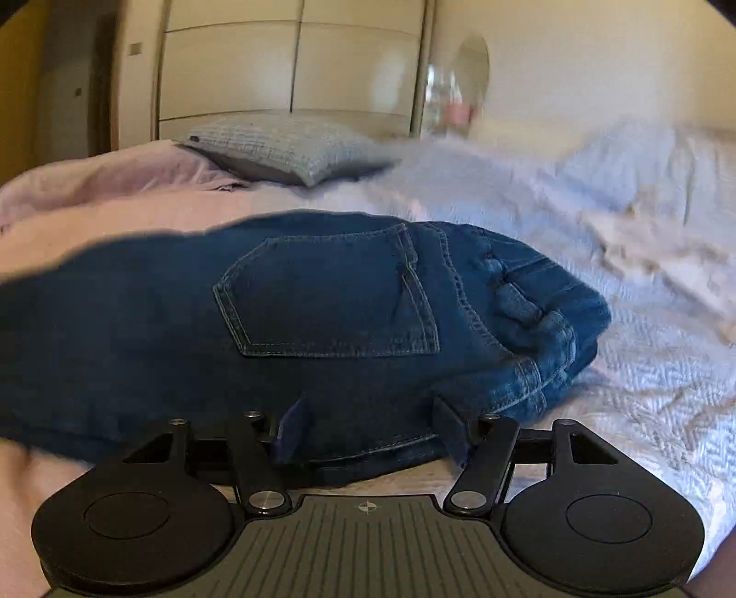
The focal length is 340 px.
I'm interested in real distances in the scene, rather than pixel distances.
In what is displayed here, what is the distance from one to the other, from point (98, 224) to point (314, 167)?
1.195ft

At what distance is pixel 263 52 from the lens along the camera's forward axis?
1428 millimetres

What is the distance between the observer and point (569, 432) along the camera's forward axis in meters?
0.077

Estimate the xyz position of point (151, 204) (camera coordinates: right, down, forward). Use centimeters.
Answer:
(-33.4, -17.6, 42.4)

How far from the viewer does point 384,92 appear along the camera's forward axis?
177.4 cm

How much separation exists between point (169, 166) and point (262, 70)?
144.0 centimetres

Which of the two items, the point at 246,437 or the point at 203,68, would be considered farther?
the point at 203,68

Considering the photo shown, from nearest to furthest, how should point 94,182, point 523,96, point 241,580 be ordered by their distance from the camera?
point 241,580 < point 94,182 < point 523,96

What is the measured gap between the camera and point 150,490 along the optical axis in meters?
0.053

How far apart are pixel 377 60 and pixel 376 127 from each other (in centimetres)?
46.3

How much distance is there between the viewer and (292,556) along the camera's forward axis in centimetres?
4.3

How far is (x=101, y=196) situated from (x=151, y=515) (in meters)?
0.734

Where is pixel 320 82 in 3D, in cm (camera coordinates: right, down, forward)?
(-28.2, -138.1, 163.4)

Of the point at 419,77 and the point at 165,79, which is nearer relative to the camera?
the point at 165,79

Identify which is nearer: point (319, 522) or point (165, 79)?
point (319, 522)

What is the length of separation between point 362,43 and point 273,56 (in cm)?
55.0

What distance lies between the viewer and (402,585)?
0.038m

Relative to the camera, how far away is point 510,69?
107.2cm

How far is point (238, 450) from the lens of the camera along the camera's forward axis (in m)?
0.074

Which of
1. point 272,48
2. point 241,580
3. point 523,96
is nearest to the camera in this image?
point 241,580

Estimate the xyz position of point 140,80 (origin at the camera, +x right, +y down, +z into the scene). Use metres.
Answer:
(-1.264, -1.316, 1.207)

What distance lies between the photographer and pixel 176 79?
1.324 meters

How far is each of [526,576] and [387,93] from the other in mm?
2264
